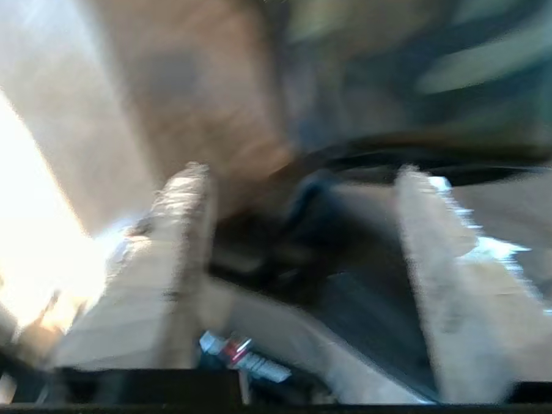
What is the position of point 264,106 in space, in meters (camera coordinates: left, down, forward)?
(0.016, -0.134, 0.525)

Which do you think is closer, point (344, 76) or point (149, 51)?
point (344, 76)

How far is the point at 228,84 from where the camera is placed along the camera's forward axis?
0.537 m

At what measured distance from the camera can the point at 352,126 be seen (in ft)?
0.963

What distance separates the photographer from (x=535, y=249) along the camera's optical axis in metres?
0.439

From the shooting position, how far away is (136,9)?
1.796 ft

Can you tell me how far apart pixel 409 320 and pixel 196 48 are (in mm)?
427

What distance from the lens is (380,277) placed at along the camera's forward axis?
408mm

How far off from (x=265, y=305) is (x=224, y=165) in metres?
0.336

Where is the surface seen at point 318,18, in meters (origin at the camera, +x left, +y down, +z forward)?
(-0.028, -0.124, 0.259)

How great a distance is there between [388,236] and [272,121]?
21.8 cm

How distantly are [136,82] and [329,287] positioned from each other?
48.0cm

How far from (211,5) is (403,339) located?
17.03 inches

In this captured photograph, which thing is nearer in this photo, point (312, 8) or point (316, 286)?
point (312, 8)

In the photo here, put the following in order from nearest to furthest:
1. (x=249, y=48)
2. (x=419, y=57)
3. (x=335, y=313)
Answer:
(x=419, y=57), (x=335, y=313), (x=249, y=48)

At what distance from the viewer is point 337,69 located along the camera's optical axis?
274 millimetres

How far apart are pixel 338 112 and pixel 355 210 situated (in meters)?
0.258

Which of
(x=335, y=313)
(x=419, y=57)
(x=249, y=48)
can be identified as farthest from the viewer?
(x=249, y=48)

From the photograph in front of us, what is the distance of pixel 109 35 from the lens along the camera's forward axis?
0.606 meters

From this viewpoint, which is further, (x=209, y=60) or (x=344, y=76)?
(x=209, y=60)

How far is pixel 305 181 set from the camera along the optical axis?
0.494 meters

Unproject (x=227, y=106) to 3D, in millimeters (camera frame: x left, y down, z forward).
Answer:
(71, -143, 563)

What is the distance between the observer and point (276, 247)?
1.364ft
